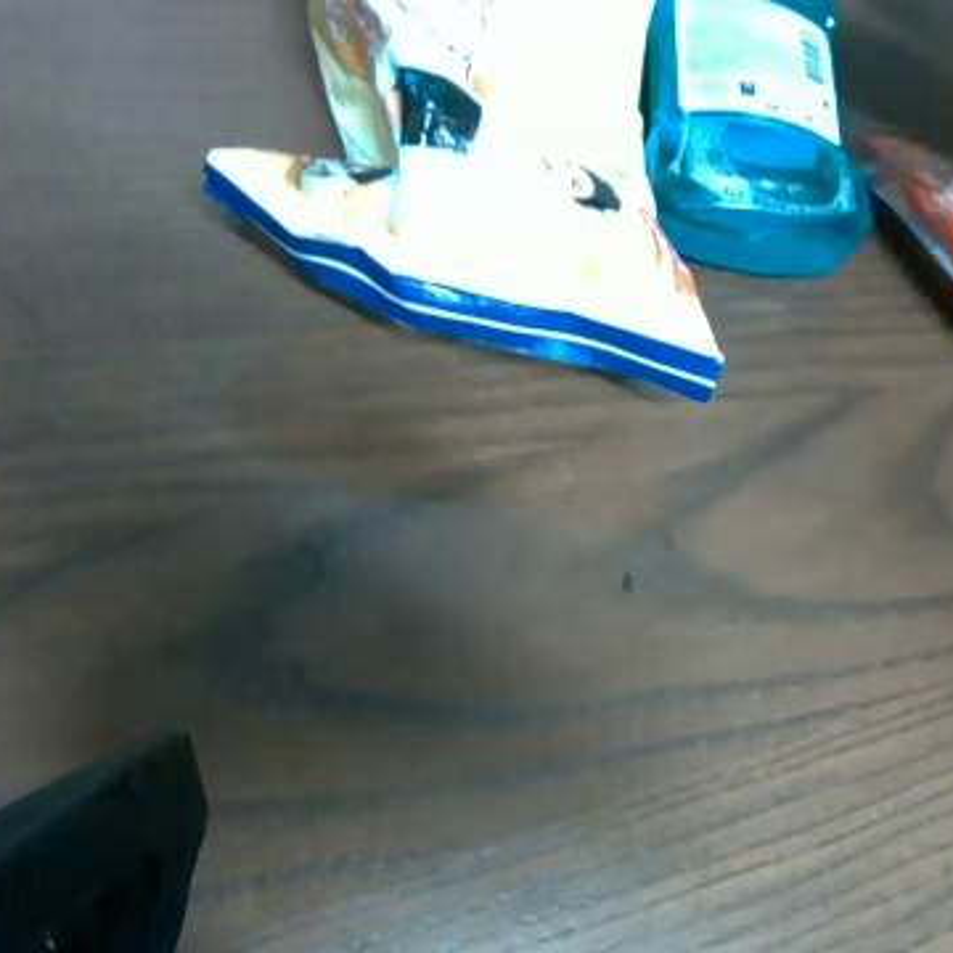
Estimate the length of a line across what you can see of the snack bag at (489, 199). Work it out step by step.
Actual span ~ 11.8 cm
Edges: (218, 199), (652, 199)
Span in pixels = 652 - 218 = 434 px
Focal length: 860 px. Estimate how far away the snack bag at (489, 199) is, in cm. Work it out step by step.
Distance from the camera = focal length * actual span / span in pixels = 860 * 11.8 / 434 = 23.4 cm
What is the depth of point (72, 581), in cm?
19.7
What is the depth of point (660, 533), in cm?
24.7
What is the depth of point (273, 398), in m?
0.23
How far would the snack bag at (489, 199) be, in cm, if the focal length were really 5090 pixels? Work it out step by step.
Distance from the camera = focal length * actual span / span in pixels = 5090 * 11.8 / 434 = 138.4 cm
